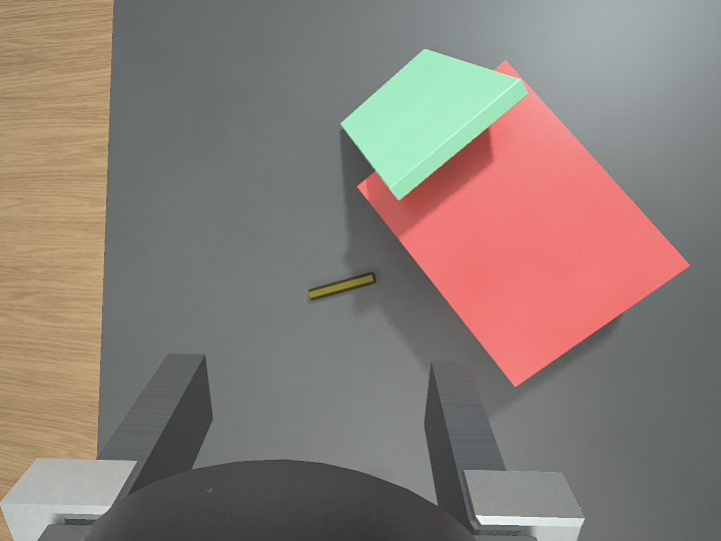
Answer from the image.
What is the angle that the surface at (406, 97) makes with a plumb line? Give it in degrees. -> 41°
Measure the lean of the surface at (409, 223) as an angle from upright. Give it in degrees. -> 90°
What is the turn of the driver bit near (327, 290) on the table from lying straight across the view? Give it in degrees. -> 15°
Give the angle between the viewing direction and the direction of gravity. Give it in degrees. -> 13°
